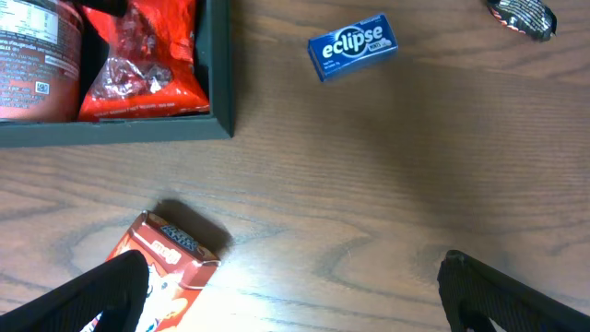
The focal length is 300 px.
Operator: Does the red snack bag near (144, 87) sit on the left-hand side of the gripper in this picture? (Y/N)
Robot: Y
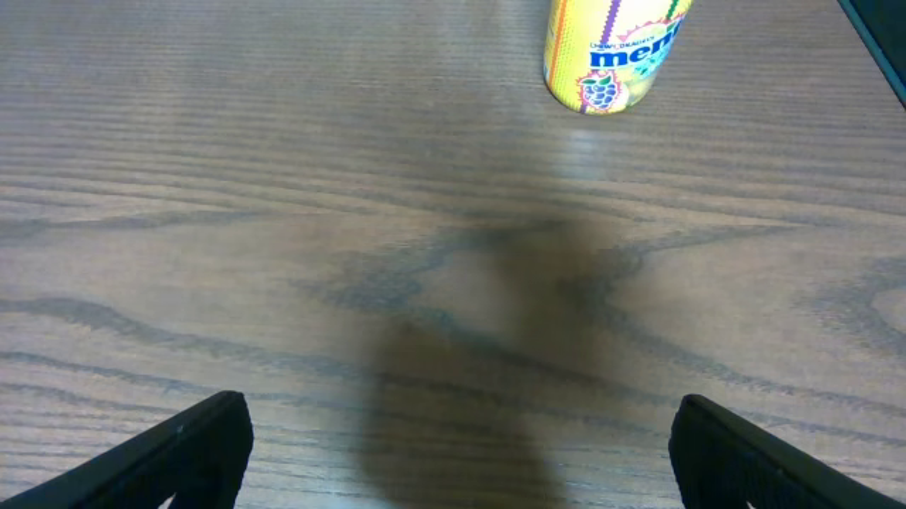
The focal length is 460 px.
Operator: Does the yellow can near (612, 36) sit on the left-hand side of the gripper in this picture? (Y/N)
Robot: N
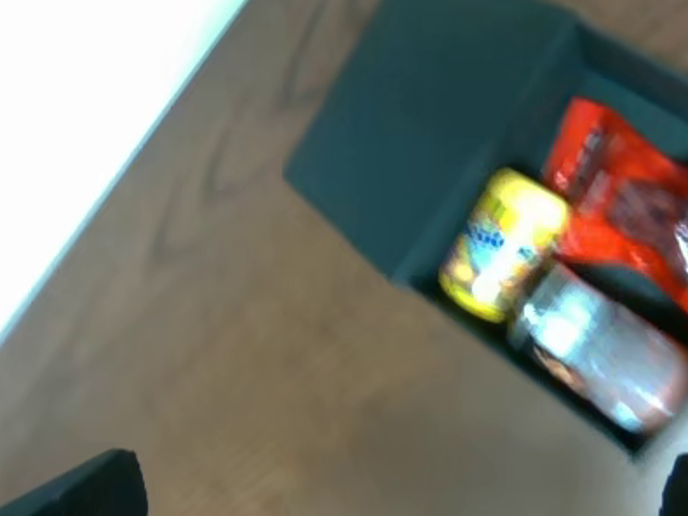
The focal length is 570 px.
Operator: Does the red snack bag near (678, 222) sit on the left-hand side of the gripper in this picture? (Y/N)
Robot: N
